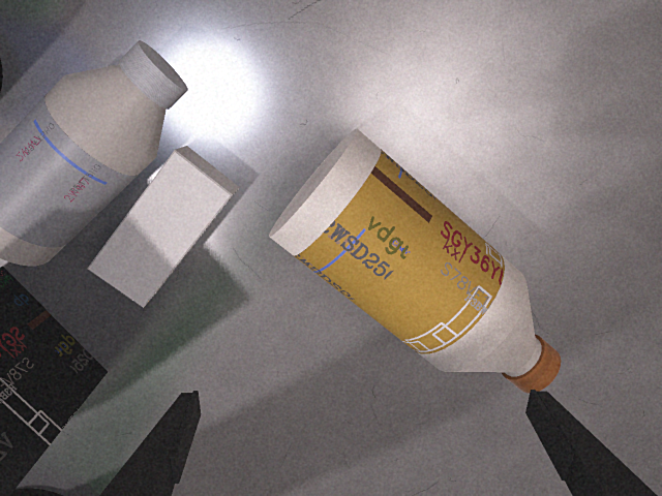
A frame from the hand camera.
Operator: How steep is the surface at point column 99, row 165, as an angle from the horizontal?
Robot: 36°
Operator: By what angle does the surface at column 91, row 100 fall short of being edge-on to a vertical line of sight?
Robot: 57°
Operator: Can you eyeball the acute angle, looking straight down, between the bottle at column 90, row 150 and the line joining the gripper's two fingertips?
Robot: 42°
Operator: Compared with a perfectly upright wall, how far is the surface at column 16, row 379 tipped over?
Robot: 0°
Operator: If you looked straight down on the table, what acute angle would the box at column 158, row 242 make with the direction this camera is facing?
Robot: 43°
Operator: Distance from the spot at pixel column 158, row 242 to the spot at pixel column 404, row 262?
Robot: 5 inches
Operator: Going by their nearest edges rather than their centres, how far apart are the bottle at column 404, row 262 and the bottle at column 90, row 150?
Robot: 3 inches
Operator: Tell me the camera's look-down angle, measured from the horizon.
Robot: 73°
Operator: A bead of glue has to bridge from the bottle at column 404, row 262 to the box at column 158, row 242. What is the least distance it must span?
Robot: 1 inch
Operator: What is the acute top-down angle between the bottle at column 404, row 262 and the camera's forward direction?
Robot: 47°
